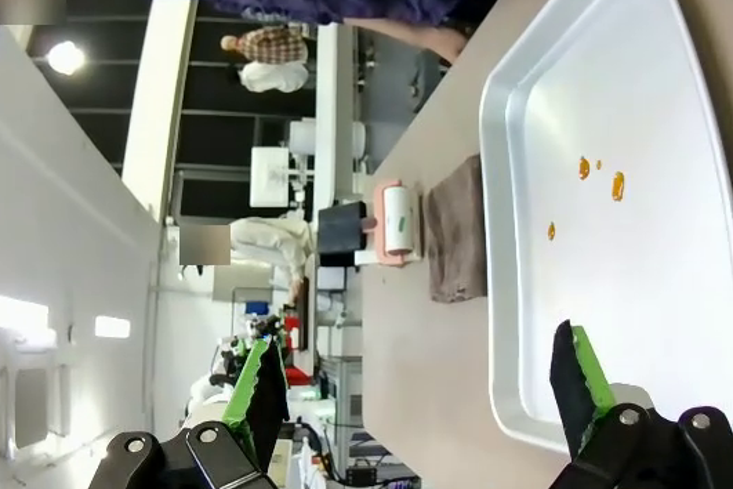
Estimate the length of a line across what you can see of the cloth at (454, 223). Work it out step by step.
Real size ≈ 15.8 cm
Endpoints: (451, 175), (459, 300)
Apparent size = √((459 - 451)² + (300 - 175)²) = 125 px
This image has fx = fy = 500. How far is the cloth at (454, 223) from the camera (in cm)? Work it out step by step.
Depth = focal length × real size / apparent size = 500 × 15.8 / 125 = 63.2 cm
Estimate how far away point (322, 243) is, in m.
0.821
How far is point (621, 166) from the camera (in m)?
0.312
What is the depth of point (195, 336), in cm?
557.1
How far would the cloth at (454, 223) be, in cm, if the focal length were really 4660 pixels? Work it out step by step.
Depth = focal length × real size / apparent size = 4660 × 15.8 / 125 = 589.0 cm
